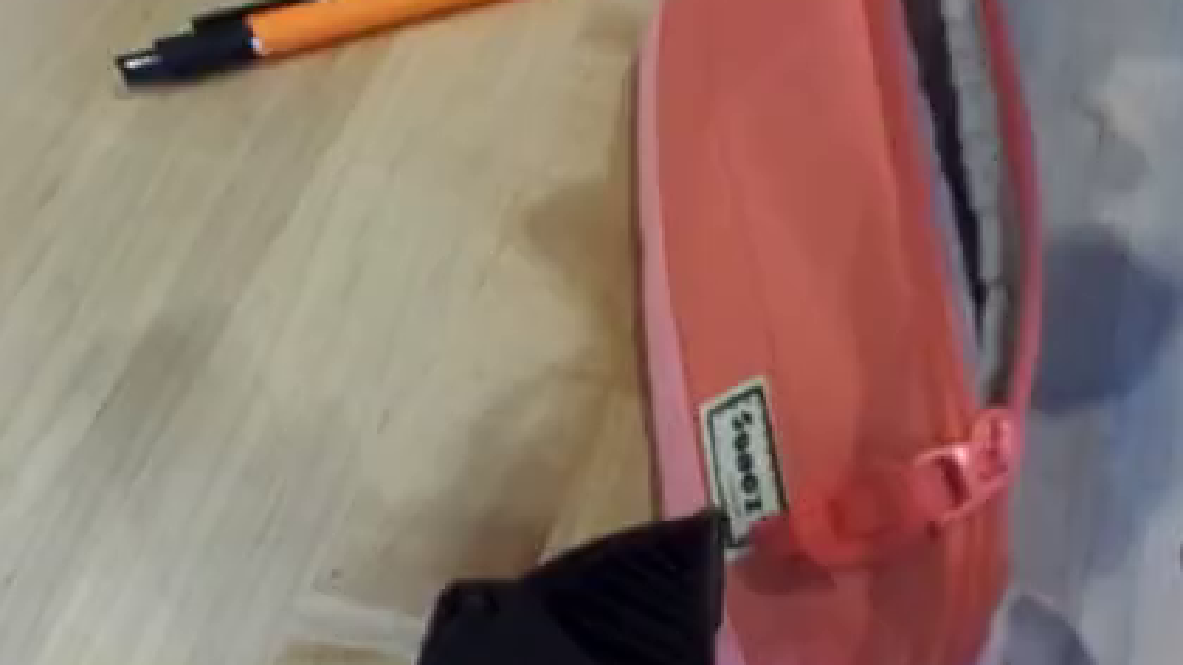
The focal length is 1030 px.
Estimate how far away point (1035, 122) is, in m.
0.335
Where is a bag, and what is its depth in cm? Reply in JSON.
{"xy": [835, 136], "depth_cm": 21.2}
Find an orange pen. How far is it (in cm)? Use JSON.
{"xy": [333, 12], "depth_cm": 27.7}
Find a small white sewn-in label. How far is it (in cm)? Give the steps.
Position in the image: (733, 418)
Opposite edges: (730, 391), (753, 527)
Apparent size = √((753 − 730)² + (527 − 391)²) = 138 px
Real size ≈ 3.0 cm
Depth = focal length × real size ÷ apparent size = 1030 × 3.0 ÷ 138 = 22.4 cm
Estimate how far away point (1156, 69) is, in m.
0.357
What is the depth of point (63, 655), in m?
0.216
